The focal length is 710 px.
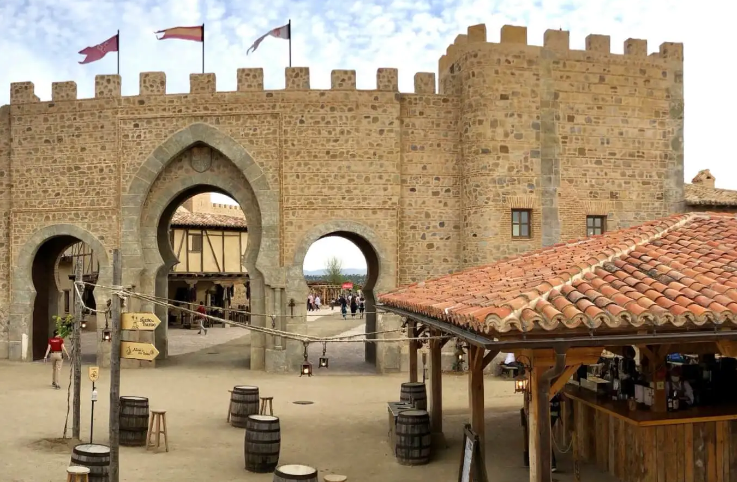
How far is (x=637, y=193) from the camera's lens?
75.2 ft

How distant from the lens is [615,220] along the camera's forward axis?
2268 centimetres

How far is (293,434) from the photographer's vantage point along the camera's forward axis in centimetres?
1320

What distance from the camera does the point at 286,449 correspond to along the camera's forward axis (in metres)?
12.1

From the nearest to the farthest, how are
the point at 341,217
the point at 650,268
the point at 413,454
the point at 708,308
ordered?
the point at 708,308, the point at 650,268, the point at 413,454, the point at 341,217

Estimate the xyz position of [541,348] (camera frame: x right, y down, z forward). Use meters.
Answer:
(1.66, 1.04, 6.99)

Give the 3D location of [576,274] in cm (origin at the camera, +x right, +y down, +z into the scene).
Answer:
(234, 39, 830)

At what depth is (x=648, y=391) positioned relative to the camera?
394 inches

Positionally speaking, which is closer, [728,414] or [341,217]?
[728,414]

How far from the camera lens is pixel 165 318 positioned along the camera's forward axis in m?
23.6

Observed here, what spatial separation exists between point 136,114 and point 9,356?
9.01 m

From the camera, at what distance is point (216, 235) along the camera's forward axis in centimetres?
4053

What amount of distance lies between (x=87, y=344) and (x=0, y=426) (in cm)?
1734

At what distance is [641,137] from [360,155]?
28.6 ft

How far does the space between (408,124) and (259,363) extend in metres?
8.82

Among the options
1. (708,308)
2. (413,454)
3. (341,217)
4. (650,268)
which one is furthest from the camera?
(341,217)

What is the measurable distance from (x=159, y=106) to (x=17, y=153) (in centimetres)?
501

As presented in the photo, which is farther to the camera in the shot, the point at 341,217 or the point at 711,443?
the point at 341,217

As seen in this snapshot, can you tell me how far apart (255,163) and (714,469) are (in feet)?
51.8

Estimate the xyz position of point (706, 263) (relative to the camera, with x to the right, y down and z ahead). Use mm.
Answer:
(4011, 278, 8875)

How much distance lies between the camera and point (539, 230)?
21913 millimetres

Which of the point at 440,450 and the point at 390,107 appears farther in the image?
the point at 390,107

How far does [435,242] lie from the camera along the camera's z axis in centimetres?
2239
